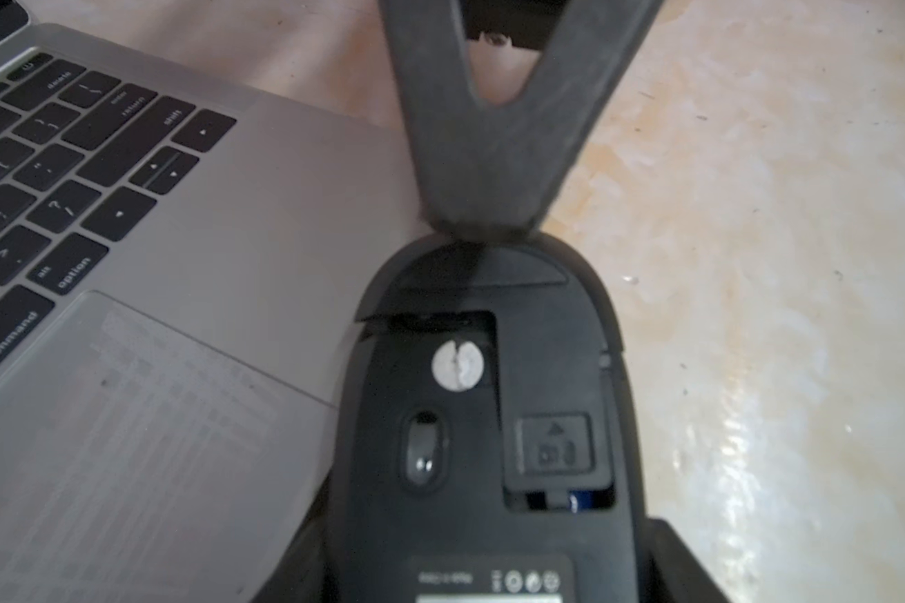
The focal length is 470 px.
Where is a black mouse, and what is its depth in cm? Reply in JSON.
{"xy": [482, 450], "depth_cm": 8.7}
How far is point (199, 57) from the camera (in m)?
0.196
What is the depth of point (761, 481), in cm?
10.8
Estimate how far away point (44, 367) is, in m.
0.119
